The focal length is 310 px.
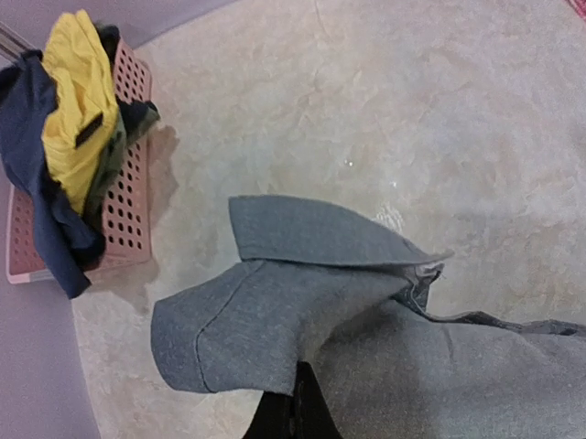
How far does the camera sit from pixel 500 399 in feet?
0.45

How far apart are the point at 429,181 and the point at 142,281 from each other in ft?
1.07

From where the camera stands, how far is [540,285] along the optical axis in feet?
0.76

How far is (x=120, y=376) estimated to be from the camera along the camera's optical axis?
0.31 metres

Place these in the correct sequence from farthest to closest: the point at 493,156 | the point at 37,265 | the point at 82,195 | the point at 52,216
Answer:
the point at 37,265, the point at 493,156, the point at 82,195, the point at 52,216

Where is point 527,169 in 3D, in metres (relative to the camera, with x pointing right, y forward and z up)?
(0.243, 0.254, 0.046)

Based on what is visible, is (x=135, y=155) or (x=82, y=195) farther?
(x=135, y=155)

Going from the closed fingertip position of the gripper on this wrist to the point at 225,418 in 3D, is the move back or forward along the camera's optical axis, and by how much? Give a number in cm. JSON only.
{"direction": "back", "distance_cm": 3.2}

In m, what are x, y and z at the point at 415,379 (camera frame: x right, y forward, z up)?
(0.067, 0.143, -0.088)

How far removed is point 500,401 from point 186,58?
0.49 meters

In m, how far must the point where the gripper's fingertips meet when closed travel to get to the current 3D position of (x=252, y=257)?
0.06

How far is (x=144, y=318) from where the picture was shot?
1.034 ft

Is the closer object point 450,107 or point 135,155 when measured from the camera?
point 450,107

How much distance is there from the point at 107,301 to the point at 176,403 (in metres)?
0.15

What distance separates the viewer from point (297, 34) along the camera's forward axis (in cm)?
34.7

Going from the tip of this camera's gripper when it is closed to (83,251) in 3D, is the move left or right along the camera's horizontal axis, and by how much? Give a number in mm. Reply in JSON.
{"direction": "left", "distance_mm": 172}

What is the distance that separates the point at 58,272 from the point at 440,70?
0.43 m

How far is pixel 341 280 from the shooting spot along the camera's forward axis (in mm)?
140

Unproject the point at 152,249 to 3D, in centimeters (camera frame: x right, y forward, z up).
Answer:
(-15.7, 32.9, -3.9)

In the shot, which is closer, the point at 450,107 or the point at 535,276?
the point at 535,276

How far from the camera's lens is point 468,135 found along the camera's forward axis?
0.905 ft

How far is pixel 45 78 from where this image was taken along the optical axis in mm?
242

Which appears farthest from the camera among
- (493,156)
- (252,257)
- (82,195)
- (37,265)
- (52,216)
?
(37,265)

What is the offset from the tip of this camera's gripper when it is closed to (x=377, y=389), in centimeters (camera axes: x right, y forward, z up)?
(4.2, 3.8, -3.2)

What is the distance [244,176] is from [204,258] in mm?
95

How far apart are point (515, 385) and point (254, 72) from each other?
1.291ft

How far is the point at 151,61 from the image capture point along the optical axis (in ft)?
1.31
